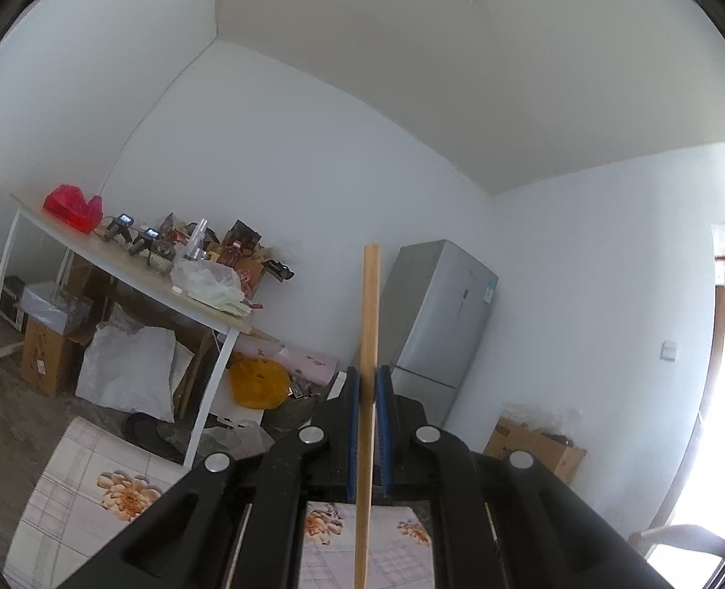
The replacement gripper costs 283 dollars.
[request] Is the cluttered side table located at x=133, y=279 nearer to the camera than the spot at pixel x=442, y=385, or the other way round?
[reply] the cluttered side table located at x=133, y=279
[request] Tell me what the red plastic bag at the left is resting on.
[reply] the cluttered table
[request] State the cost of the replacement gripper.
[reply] 283 dollars
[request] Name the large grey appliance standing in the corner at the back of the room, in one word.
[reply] fridge
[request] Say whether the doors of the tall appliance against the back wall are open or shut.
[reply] shut
